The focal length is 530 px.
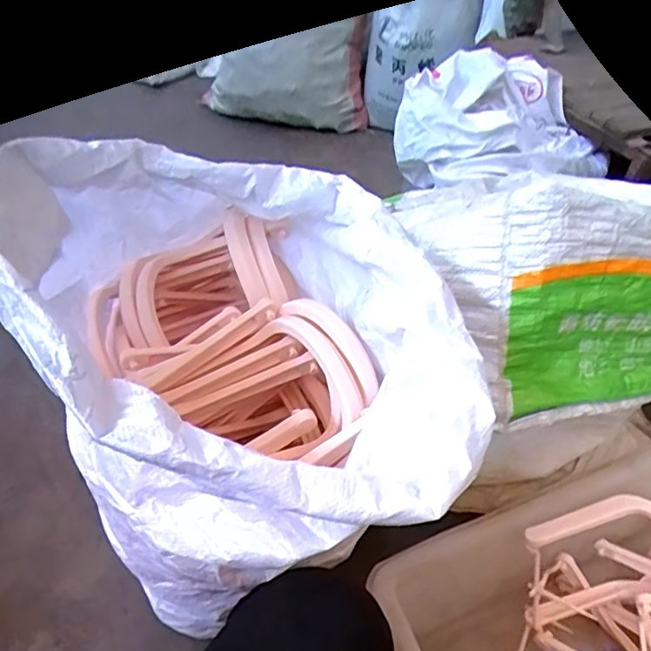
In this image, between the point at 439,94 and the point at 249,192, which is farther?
the point at 439,94

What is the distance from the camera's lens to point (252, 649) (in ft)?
1.28

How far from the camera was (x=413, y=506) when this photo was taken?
12.64 inches

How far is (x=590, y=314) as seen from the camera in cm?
58.3

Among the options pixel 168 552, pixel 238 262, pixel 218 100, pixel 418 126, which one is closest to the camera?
pixel 168 552

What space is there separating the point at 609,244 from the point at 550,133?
0.60m

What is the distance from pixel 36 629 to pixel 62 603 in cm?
4.3

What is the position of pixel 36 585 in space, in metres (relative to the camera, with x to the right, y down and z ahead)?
(-0.436, 0.392, 0.807)

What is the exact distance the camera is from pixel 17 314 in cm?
32.9

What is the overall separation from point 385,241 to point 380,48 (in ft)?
5.08

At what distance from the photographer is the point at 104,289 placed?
63.0 cm

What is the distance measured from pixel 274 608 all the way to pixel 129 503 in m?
0.13

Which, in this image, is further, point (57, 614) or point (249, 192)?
point (57, 614)

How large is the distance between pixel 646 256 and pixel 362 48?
1.42 m

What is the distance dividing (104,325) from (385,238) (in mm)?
389

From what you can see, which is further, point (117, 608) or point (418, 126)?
point (418, 126)

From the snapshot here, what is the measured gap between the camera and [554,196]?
53.1cm

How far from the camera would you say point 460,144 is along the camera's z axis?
1.06 m

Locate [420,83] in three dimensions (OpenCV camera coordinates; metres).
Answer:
(0.202, -0.513, 1.131)

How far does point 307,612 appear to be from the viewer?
40.1 centimetres

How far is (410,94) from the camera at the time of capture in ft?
3.67

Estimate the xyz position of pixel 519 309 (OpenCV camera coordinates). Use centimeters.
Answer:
(20.0, -1.7, 55.3)

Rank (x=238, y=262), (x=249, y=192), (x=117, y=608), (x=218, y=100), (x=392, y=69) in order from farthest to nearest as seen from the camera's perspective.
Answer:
(x=392, y=69), (x=218, y=100), (x=117, y=608), (x=238, y=262), (x=249, y=192)
